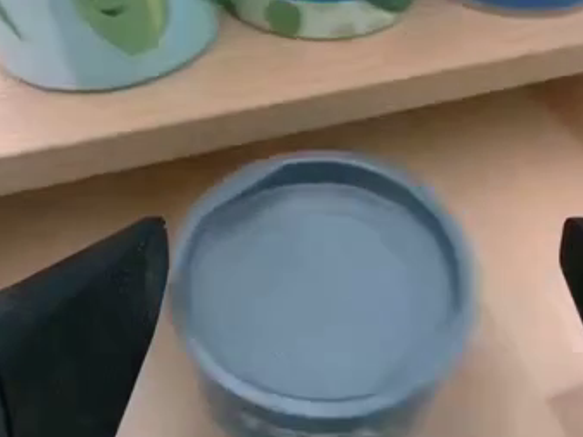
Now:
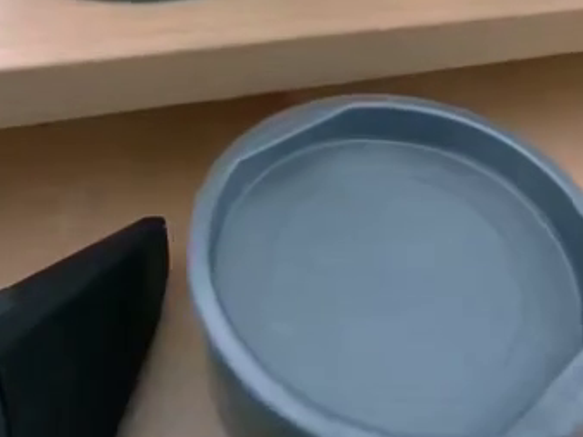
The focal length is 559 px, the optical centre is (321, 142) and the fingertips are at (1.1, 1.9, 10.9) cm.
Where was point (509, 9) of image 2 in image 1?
[395, 74]
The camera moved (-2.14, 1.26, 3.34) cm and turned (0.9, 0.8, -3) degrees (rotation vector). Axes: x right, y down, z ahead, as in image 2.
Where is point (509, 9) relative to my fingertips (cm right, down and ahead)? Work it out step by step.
Match in image 1: (395, 74)
Lens distortion: small
Without the rotation = (395, 74) rotated by (-0.9, -0.8, 3) degrees = (390, 87)
Parallax in x = 390 - 509 = -119 px
Pixels from centre = 390 - 321 = 69 px
Depth = (focal length * move right - pixels from centre * move ahead) / parallax = (559 * (-2.14) - 69 * 3.34) / (-119) = (-1196.26 - 230.46) / (-119) = -1426.72 / (-119) = 12.0 cm
Right of the camera = (x - centre x) * depth / focal length = (509 - 321) * 12.0 / 559 = 4.0 cm
Down from the camera = (y - centre y) * depth / focal length = (9 - 142) * 12.0 / 559 = -2.9 cm
From the fingertips = (right, down, depth) - fingertips = (4.0, -2.9, 12.0) - (1.1, 1.9, 10.9) = (2.9, -4.8, 1.1) cm
Would the fingertips close on that exact spot? no
